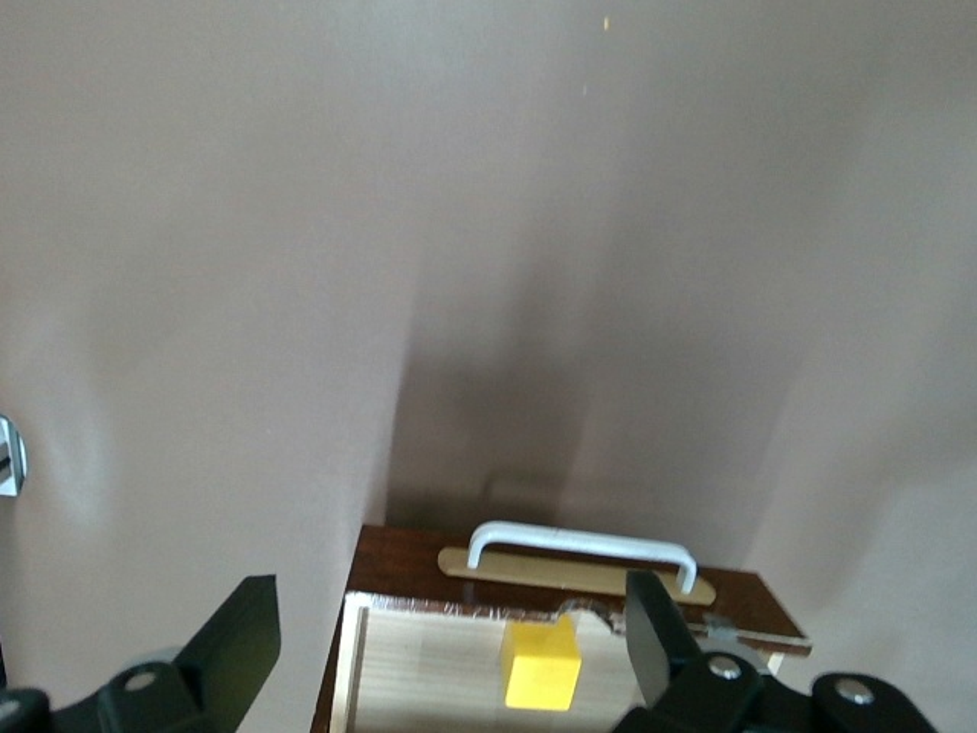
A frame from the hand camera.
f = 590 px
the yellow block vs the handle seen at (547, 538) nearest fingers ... The handle
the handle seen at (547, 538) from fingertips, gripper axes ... Right: 0.051 m; down: 0.085 m; forward: 0.236 m
